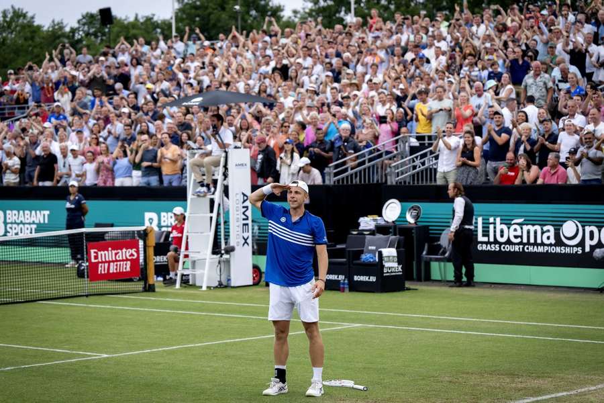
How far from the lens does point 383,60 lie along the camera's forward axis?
28359 millimetres

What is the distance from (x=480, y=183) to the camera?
2192 cm

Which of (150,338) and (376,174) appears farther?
(376,174)

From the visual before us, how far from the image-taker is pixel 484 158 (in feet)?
74.0

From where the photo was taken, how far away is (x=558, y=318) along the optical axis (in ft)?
52.4

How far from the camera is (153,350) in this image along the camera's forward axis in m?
13.3

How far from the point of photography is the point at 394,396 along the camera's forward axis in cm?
1002

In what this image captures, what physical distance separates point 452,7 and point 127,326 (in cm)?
4681

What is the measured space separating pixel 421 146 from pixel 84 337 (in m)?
11.9

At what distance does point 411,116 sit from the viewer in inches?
984

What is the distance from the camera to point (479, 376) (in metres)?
11.1

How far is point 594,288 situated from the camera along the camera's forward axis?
1998 cm

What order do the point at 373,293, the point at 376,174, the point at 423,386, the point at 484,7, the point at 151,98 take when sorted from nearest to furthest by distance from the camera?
1. the point at 423,386
2. the point at 373,293
3. the point at 376,174
4. the point at 151,98
5. the point at 484,7

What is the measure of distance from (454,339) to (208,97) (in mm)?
10481

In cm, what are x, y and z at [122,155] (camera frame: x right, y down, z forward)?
(-522, -134, 2789)

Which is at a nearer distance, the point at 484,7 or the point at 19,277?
the point at 19,277

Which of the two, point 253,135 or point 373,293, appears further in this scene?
point 253,135

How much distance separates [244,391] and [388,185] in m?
13.2

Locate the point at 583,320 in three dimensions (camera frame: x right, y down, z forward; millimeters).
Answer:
(4613, 1952, 15711)

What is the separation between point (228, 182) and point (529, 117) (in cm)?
708

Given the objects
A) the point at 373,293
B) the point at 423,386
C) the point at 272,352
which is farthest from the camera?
the point at 373,293

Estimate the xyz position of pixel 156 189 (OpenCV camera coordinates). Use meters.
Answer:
(-3.99, -0.34, 26.33)

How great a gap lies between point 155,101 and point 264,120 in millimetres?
7507
